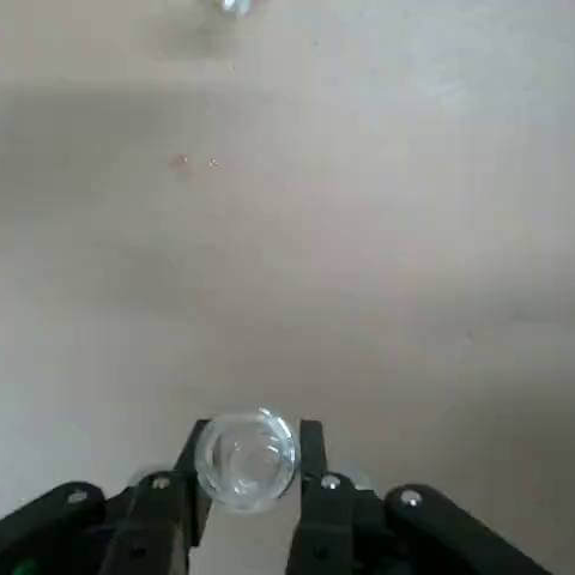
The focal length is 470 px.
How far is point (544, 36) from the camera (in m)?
0.338
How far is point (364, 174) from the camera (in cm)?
32.2
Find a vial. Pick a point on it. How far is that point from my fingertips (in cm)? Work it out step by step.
Where the fingertips would meet: at (260, 444), depth ≈ 15.6 cm
Vial: at (247, 452), depth ≈ 13.5 cm
Forward = object depth - fingertip depth = 13.5 - 15.6 = -2.1 cm
Right of the fingertips ≈ -0.3 cm
Down from the fingertips ≈ -0.4 cm
Distance = √(forward² + right² + down²) = √((-2.1)² + (-0.3)² + (-0.4)²) = 2.2 cm
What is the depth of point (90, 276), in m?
0.312
